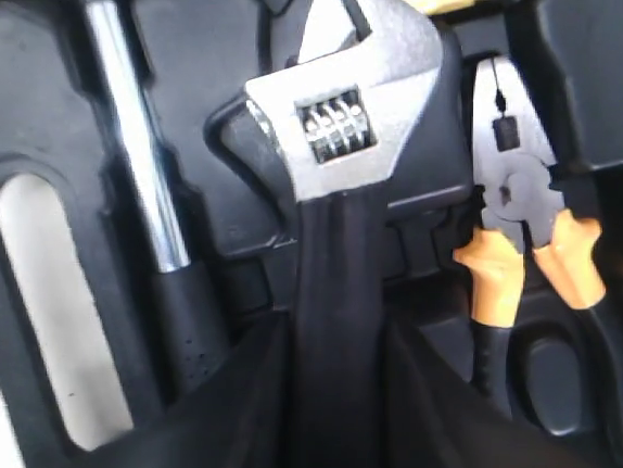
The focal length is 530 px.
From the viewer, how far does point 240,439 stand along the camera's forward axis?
0.229 ft

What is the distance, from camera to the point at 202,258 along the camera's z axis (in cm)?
17.8

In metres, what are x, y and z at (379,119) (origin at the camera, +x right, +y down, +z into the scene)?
(0.014, -0.023, 0.109)

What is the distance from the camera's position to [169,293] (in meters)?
0.175

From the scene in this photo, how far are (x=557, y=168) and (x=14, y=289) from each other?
17.6cm

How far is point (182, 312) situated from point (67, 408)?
6.9 centimetres

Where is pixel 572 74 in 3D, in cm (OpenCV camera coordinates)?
(7.6, -4.7, 15.5)

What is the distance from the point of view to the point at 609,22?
152 millimetres

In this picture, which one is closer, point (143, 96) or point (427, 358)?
point (427, 358)

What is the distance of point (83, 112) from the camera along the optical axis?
6.22 inches

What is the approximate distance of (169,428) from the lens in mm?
71

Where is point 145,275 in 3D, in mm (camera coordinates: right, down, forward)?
(-54, 13, 178)

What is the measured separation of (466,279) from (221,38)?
4.40 inches

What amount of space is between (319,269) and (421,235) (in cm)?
8.7

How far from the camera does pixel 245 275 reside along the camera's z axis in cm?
19.0

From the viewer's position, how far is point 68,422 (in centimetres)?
20.5

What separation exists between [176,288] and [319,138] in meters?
0.087

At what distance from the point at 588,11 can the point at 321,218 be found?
0.107 meters

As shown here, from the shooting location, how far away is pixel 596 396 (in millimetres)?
192

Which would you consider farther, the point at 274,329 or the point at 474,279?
the point at 474,279

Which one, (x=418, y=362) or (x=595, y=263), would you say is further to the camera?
(x=595, y=263)
